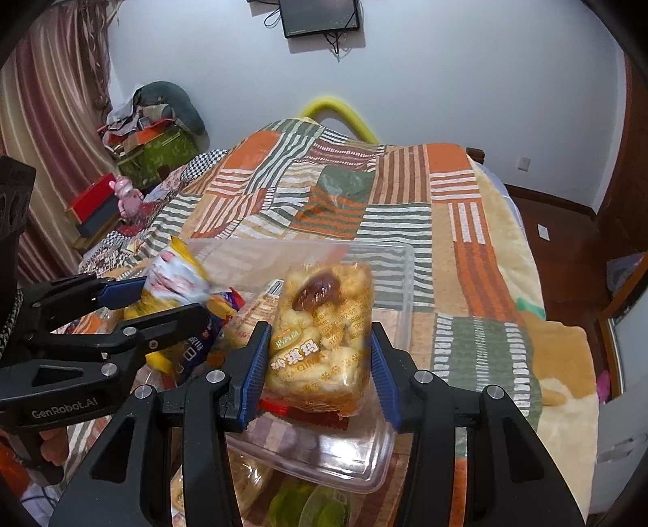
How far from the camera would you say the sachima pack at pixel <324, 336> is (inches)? Around 4.2 inches.
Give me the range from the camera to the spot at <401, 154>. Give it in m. About 0.530 metres from the camera.
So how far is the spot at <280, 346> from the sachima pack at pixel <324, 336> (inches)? Estimated: 0.8 inches.
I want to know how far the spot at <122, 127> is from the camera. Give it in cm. The camera is 113.7 centimetres from the spot at <122, 127>.
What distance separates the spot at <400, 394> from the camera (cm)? It's 7.0 centimetres away.
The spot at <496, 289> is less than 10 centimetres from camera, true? Nope
